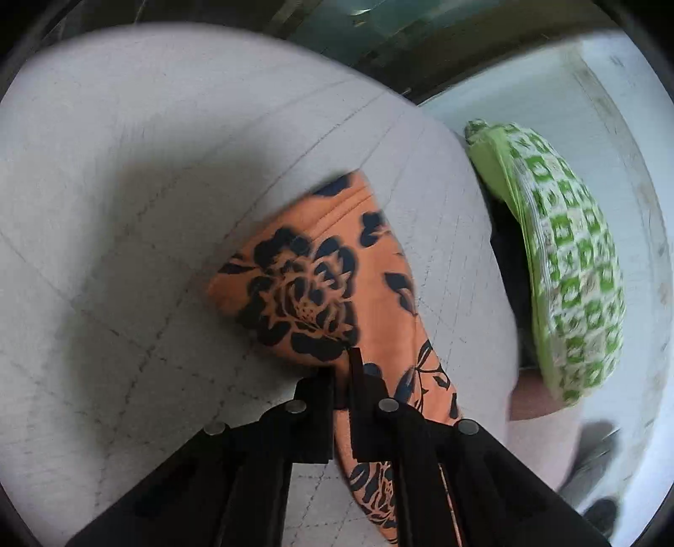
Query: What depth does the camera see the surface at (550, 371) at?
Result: 32.7 centimetres
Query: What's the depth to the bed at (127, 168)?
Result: 8.0 centimetres
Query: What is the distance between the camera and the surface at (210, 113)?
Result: 10.9 centimetres
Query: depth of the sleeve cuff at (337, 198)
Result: 13.7 centimetres
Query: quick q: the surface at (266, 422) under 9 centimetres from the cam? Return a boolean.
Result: true
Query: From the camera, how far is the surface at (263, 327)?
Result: 10.4 centimetres
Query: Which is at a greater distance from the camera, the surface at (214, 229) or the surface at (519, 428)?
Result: the surface at (519, 428)
